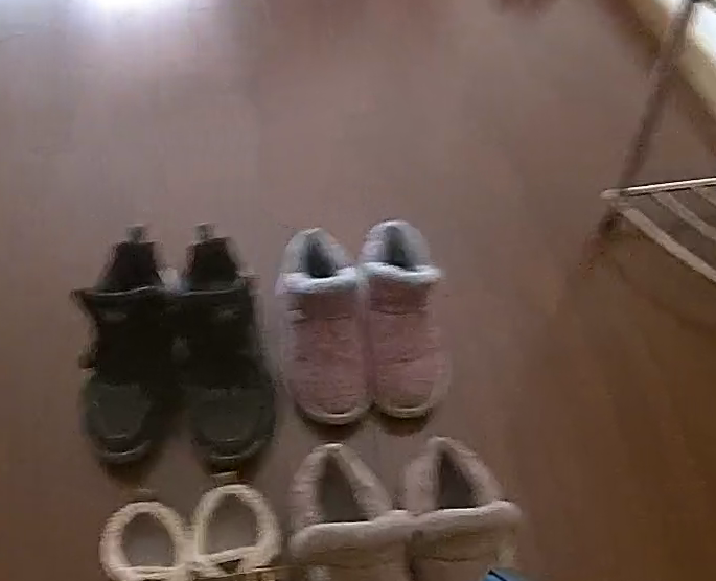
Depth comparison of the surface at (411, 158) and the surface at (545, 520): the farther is the surface at (411, 158).
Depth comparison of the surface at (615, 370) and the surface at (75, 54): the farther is the surface at (75, 54).
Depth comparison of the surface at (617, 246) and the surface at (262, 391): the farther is the surface at (617, 246).
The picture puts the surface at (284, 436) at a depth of 97 cm.
